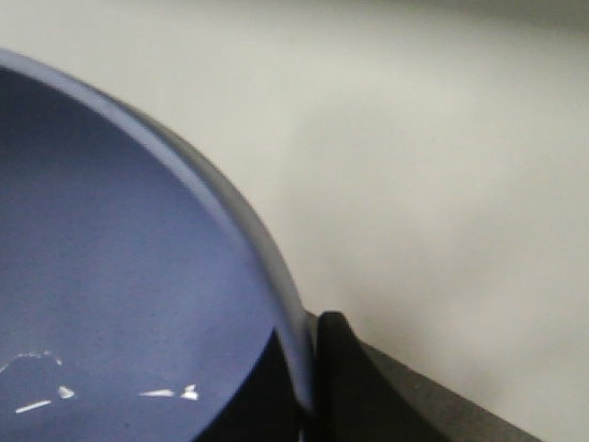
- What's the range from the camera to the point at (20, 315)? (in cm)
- About 15.9 cm.
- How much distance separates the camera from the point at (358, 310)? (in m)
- About 0.430 m.
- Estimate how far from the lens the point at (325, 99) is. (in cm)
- About 34.5 cm.
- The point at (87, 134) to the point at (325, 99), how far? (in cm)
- About 23.3 cm.
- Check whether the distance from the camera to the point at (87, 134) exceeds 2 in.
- Yes.
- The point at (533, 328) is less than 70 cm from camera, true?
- Yes.
